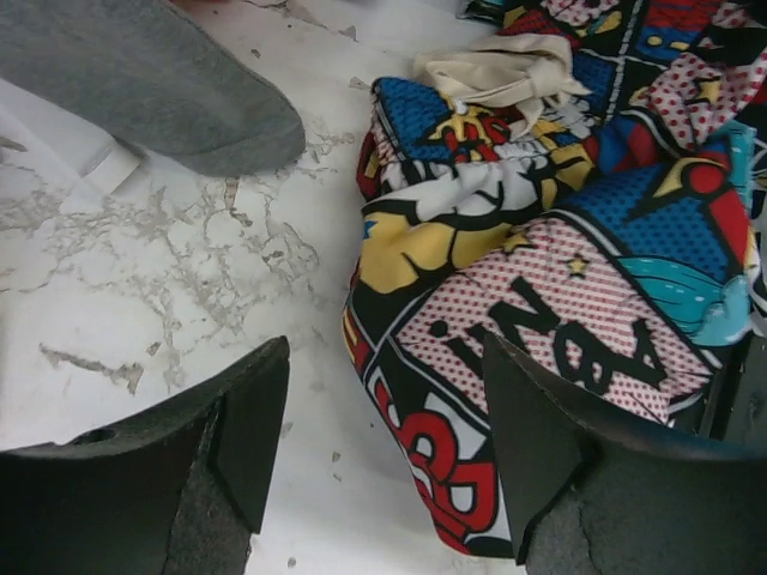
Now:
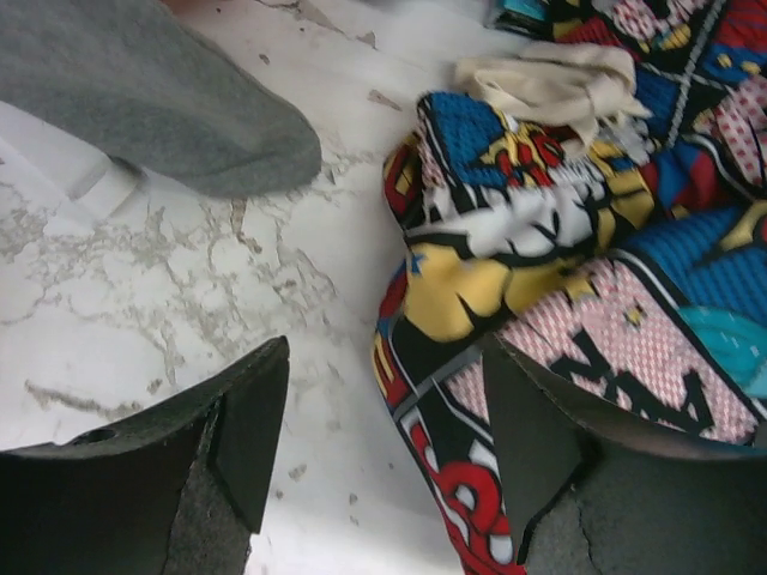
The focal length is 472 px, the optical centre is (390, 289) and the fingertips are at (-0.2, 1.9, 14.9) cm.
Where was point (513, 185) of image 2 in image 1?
[461, 160]
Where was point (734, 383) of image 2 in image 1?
[683, 333]
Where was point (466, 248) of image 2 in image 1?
[415, 215]
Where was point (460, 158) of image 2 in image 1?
[408, 136]
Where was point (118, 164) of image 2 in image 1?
[122, 146]
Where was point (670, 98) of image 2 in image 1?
[607, 78]
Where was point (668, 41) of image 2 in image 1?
[600, 25]
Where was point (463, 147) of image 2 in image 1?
[410, 126]
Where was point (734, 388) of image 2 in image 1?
[684, 338]
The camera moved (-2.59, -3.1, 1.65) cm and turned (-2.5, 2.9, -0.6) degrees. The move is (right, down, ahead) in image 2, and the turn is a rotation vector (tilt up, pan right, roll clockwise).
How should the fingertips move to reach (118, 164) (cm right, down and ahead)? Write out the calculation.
Match in image 1: (122, 146)
Lens distortion: small
With the camera's turn undone = (122, 146) rotated by (2.5, -2.9, 0.6) degrees = (87, 115)
Shift in y = 115 - 164 = -49 px
Pixels from centre = 115 - 289 = -174 px
Depth = (focal length * move down - pixels from centre * move ahead) / shift = (472 * (-3.1) - (-174) * 1.65) / (-49) = (-1463.2 - (-287.1)) / (-49) = -1176.1 / (-49) = 24.0 cm
Right of the camera ≈ -14.1 cm
Down from the camera ≈ -6.4 cm
Offset = (right, down, depth) - fingertips = (-14.1, -6.4, 24.0) - (-0.2, 1.9, 14.9) = (-13.9, -8.3, 9.1) cm
Would the fingertips close on that exact spot? no
